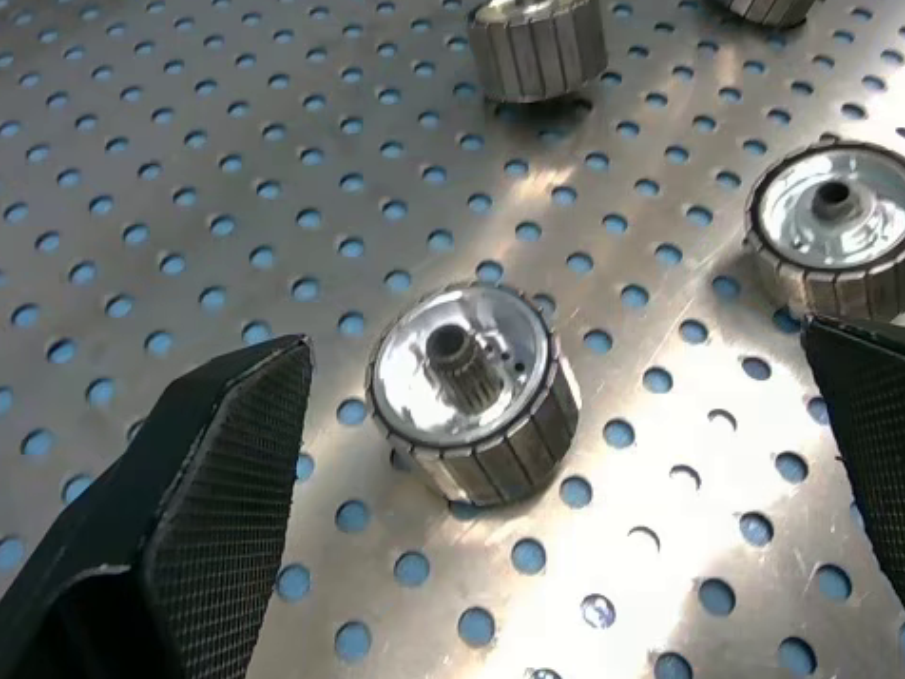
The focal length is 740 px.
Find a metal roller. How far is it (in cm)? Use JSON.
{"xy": [470, 383], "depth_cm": 13.2}
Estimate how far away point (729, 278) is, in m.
0.17
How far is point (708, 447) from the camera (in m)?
0.15
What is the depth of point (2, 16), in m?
0.23
